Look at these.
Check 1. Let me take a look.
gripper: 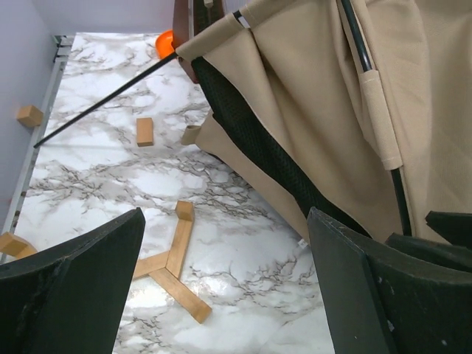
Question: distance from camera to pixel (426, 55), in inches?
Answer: 9.2 in

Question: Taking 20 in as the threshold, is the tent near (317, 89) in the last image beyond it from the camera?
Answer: no

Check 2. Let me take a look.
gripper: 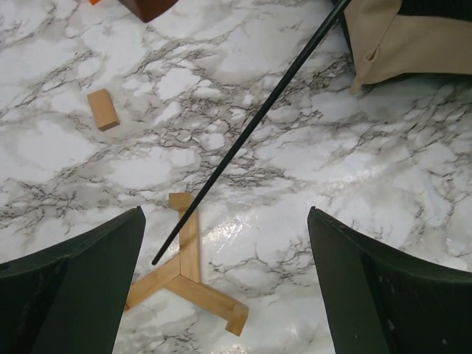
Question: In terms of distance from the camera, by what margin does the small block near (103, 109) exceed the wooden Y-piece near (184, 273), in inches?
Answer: 2.1 in

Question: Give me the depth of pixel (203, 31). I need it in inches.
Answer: 15.5 in

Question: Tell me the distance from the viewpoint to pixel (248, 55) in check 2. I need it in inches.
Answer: 15.1 in

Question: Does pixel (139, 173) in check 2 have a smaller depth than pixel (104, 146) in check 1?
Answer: yes

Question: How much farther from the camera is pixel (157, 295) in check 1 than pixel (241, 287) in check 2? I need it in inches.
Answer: 2.2 in

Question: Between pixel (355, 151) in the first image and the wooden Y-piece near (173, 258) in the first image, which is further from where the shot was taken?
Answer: the wooden Y-piece near (173, 258) in the first image

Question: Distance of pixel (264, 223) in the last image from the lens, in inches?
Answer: 13.1 in

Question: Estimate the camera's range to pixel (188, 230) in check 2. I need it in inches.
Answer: 12.6 in

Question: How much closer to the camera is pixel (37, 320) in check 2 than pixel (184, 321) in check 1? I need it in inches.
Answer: 11.5 in

